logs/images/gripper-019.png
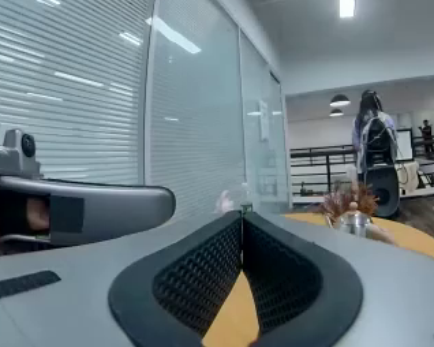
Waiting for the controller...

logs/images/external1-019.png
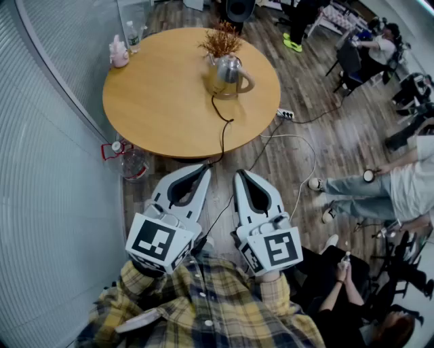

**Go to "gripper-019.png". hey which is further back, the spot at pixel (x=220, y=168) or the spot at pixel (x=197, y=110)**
I'd go with the spot at pixel (x=220, y=168).

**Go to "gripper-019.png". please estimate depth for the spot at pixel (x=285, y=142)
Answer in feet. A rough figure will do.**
Somewhere near 12ft.

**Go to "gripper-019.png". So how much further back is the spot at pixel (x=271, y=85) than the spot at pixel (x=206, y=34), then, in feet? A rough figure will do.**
The spot at pixel (x=271, y=85) is farther by 5ft.

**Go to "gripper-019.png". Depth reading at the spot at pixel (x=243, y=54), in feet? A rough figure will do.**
I'd estimate 6ft.

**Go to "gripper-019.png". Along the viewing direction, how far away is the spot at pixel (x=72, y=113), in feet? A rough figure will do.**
Roughly 2ft from the viewpoint.

